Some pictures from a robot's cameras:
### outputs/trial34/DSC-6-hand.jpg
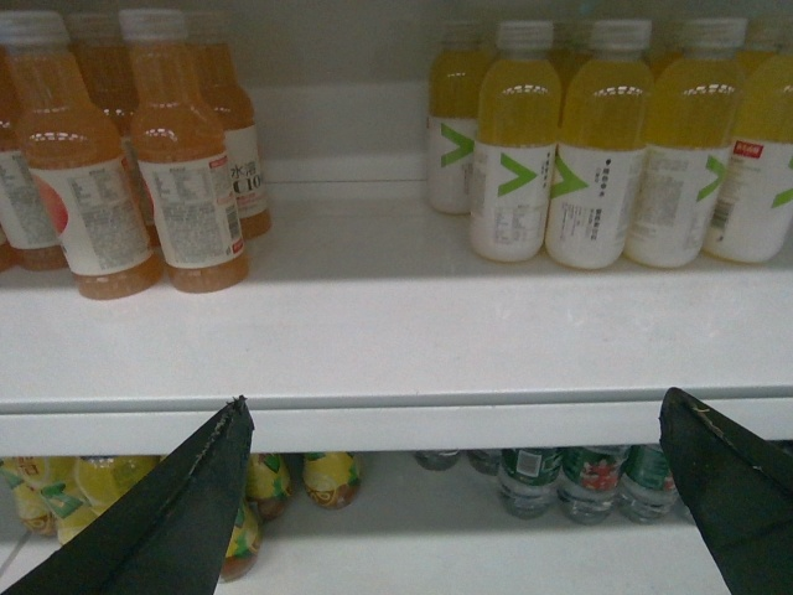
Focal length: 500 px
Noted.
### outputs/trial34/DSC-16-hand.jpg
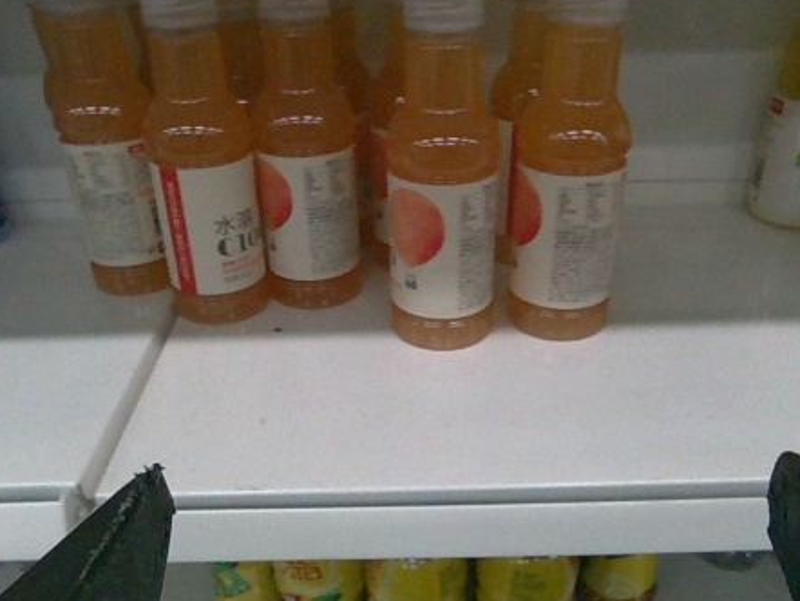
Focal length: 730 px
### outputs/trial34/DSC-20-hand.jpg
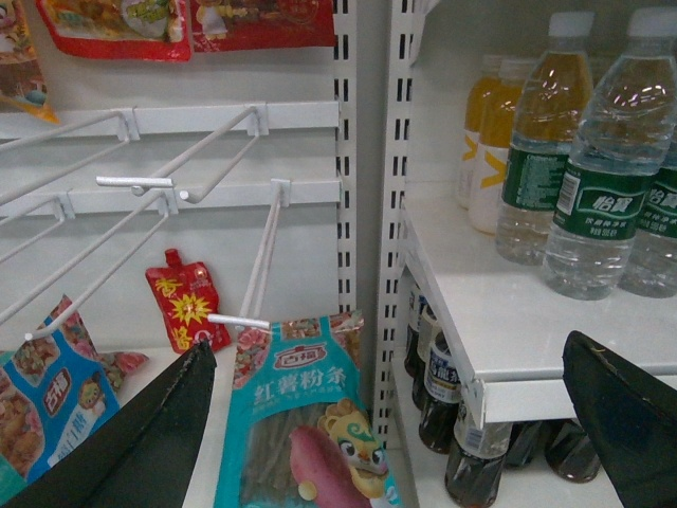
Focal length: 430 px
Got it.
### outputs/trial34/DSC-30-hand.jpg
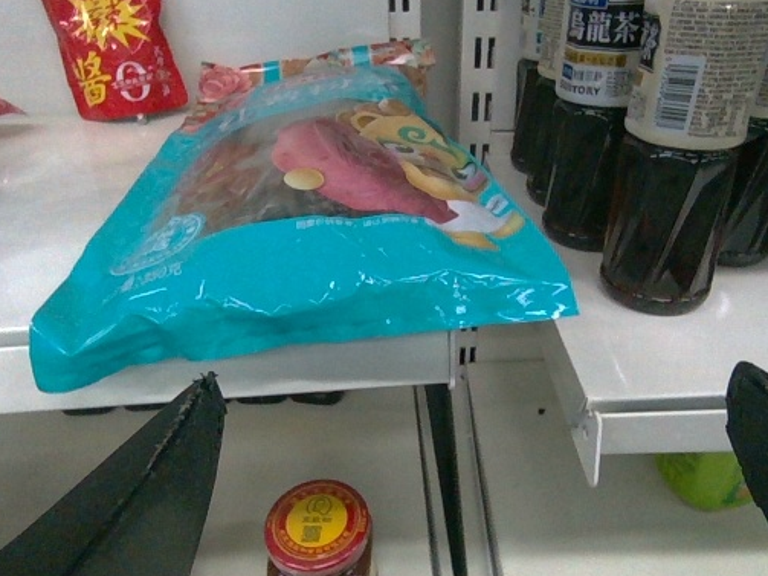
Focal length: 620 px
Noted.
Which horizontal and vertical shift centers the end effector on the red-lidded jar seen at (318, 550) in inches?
2.8 inches to the left, 11.4 inches down

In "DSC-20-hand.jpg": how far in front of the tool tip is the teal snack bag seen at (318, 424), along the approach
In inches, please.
10.0 inches

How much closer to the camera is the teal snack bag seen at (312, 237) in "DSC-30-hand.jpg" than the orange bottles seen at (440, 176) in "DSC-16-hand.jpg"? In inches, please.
5.0 inches

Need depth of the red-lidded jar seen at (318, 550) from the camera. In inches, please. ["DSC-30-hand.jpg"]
15.7 inches

